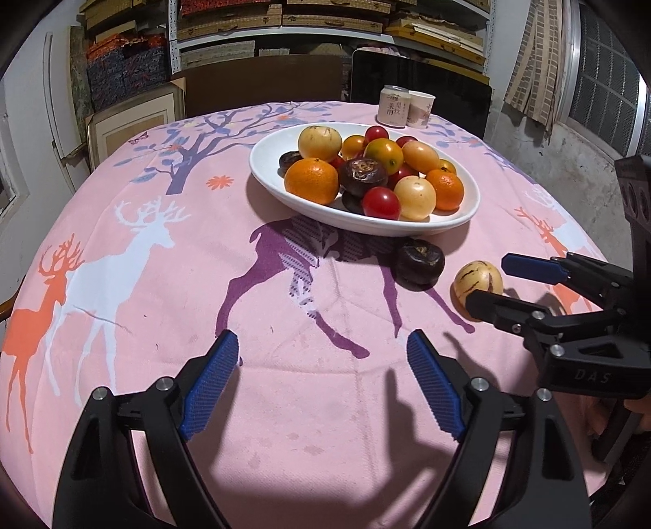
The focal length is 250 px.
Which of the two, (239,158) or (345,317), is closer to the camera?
(345,317)

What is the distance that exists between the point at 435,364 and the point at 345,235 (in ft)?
0.469

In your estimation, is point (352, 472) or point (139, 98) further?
point (139, 98)

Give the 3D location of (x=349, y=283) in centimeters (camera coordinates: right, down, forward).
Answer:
(2.0, 1.1, 17.8)

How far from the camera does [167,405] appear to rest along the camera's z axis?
60 mm

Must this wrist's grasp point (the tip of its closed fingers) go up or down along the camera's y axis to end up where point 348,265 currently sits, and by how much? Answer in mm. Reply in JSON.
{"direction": "up", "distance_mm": 37}

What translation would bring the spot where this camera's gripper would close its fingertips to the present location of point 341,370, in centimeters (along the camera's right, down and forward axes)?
(1.2, 2.4, 0.5)

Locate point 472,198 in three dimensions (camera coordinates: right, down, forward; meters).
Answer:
(0.157, -0.073, 0.220)

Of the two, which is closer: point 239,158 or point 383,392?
point 383,392

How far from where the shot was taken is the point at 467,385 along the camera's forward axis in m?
0.069

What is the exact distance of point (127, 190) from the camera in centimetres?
25.2

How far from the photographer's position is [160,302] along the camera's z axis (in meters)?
0.153

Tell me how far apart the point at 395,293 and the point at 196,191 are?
23.7 cm

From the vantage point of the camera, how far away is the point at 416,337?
0.343 feet

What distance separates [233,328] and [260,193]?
150 mm

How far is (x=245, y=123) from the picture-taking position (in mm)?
432

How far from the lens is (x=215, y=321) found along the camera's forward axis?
150mm

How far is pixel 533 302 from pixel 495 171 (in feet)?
0.921

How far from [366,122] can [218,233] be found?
16.38 inches

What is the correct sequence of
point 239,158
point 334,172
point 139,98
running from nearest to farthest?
point 334,172
point 239,158
point 139,98

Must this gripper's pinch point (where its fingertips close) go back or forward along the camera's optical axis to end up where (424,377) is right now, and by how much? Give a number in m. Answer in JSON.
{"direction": "back", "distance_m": 0.040}

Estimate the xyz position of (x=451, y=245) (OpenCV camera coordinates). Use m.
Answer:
(0.122, -0.021, 0.213)

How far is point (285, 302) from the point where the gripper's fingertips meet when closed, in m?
0.044

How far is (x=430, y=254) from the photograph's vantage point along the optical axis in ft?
0.566

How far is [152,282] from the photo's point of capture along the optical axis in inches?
6.40

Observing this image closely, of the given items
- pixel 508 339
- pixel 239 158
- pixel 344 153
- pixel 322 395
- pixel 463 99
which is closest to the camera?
pixel 322 395

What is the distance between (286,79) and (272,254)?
1.264 m
